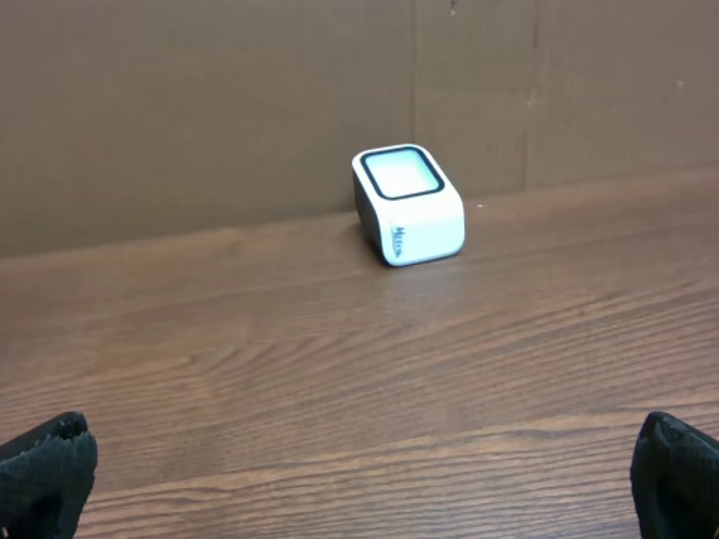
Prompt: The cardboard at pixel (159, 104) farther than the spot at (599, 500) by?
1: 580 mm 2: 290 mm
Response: 2

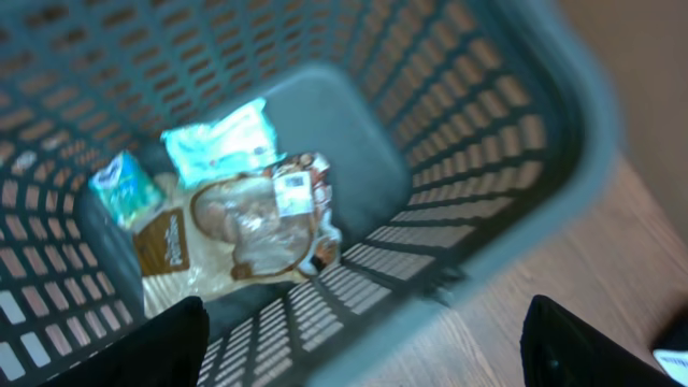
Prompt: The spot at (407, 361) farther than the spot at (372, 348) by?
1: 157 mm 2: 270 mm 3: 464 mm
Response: 2

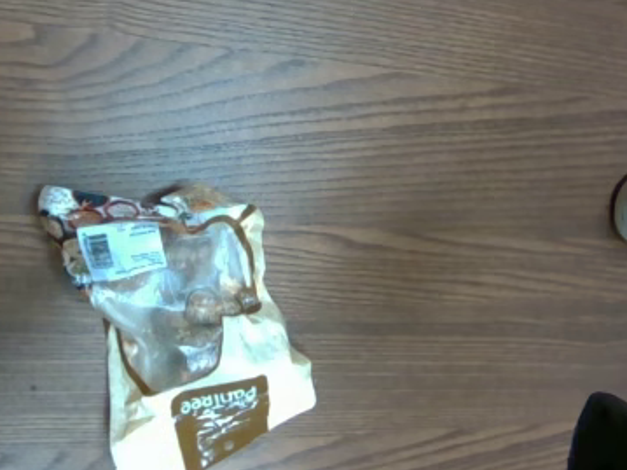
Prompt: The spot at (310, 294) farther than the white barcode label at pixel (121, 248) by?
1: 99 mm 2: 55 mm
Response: 1

